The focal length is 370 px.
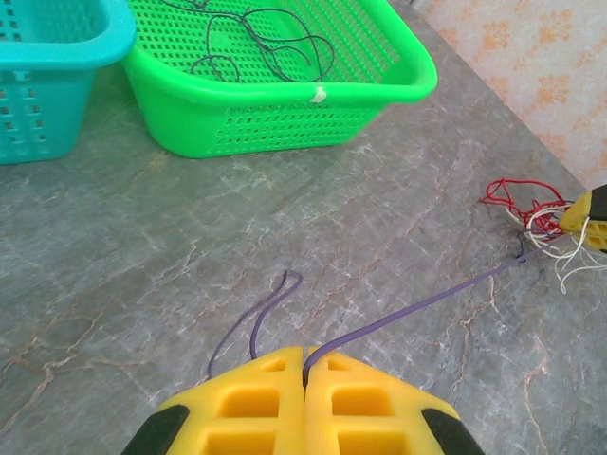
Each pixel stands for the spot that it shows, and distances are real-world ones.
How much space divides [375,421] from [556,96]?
730 mm

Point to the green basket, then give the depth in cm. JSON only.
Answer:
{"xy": [379, 93], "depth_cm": 26.3}

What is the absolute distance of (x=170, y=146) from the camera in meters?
0.275

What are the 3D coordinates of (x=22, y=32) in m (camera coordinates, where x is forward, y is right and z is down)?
(0.285, -0.213, -0.151)

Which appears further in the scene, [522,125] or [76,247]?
[522,125]

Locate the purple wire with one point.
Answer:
[427,303]

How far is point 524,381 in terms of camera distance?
0.978ft

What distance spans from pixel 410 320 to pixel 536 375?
0.123 metres

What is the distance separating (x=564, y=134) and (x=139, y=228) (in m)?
0.676

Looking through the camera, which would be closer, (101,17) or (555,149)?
(101,17)

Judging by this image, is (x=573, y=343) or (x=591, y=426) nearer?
(x=591, y=426)

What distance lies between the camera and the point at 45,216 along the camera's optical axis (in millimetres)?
226

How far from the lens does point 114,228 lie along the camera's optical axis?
0.238m

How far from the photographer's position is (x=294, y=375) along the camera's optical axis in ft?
0.248

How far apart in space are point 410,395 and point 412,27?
674mm

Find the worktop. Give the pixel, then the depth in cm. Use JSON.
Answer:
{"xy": [143, 246], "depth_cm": 23.9}

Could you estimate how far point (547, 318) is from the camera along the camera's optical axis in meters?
0.350

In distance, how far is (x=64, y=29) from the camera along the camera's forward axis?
0.781 ft

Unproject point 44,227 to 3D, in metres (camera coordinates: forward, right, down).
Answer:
(0.222, -0.153, -0.001)

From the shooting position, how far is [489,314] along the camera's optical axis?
325 millimetres
